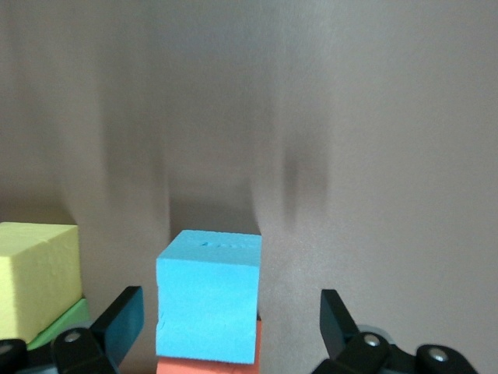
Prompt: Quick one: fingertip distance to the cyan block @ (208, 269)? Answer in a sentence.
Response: The gap from the gripper tips to the cyan block @ (208, 269) is around 2.6 centimeters.

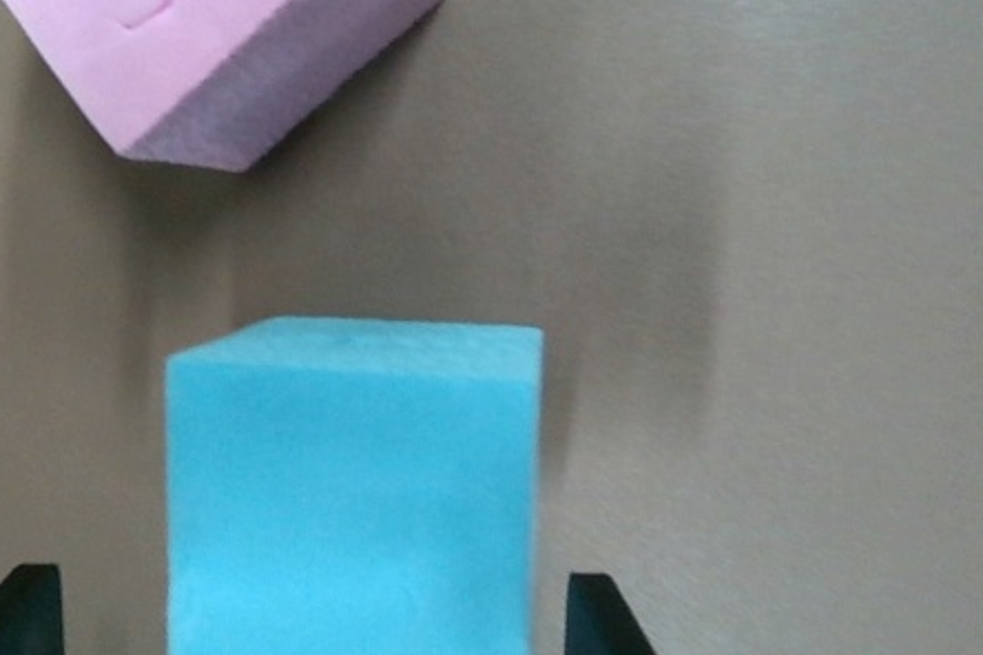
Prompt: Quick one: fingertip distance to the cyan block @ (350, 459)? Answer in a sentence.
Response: The gap from the gripper tips to the cyan block @ (350, 459) is around 5.0 centimeters.

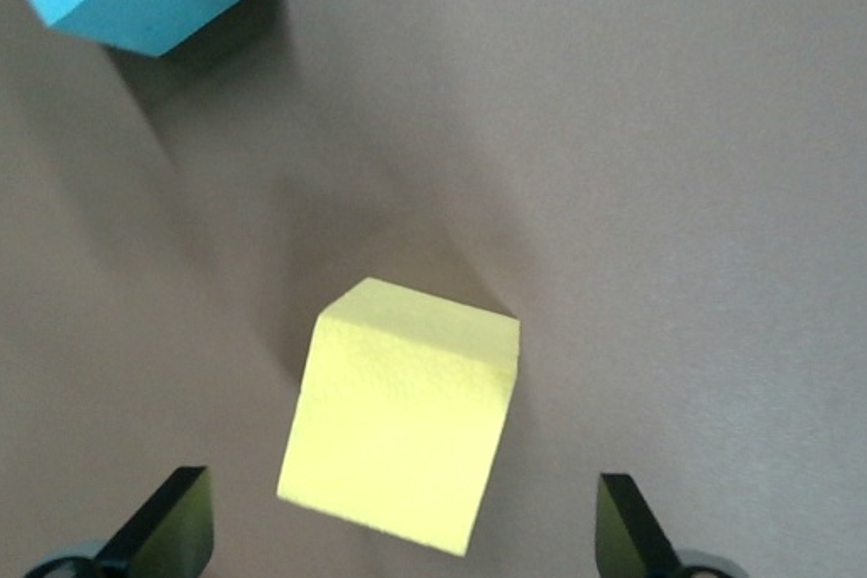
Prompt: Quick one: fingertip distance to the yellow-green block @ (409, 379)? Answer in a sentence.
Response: The gap from the gripper tips to the yellow-green block @ (409, 379) is around 3.5 centimeters.

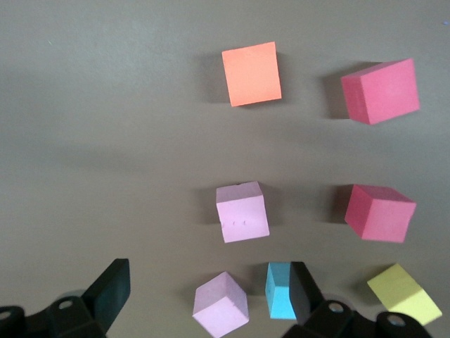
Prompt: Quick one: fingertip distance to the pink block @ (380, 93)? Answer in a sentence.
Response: The gap from the gripper tips to the pink block @ (380, 93) is around 28.8 centimeters.

